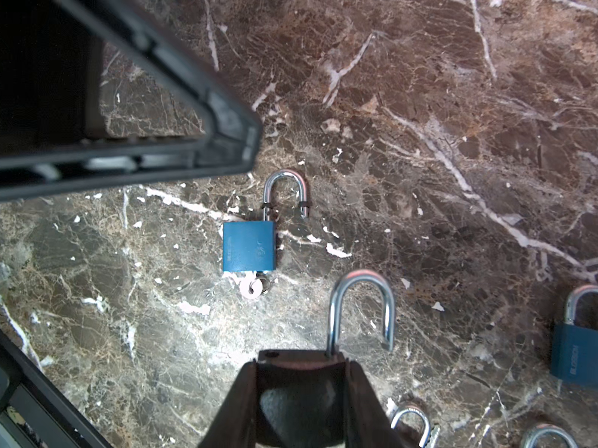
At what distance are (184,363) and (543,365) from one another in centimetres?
27.9

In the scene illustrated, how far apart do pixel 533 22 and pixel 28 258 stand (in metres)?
0.501

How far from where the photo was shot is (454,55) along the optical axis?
0.698 ft

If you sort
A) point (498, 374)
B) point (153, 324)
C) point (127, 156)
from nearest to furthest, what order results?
point (127, 156), point (498, 374), point (153, 324)

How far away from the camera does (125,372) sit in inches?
8.81

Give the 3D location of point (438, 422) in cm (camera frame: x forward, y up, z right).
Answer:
(18.2, -13.8, 10.3)

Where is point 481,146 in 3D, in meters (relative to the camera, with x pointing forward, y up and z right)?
(0.201, 0.057, 0.144)

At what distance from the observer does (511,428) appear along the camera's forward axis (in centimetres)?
17.5

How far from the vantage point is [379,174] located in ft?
0.691

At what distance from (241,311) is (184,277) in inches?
2.38

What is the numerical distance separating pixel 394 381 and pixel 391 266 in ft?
0.268

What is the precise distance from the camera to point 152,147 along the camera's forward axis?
0.063 meters

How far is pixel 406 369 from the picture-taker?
18.9 cm

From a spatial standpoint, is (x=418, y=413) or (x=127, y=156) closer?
(x=127, y=156)

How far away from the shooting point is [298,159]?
223mm

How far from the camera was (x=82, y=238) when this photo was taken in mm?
247

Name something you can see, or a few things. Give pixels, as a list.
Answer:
- held padlock (363, 277)
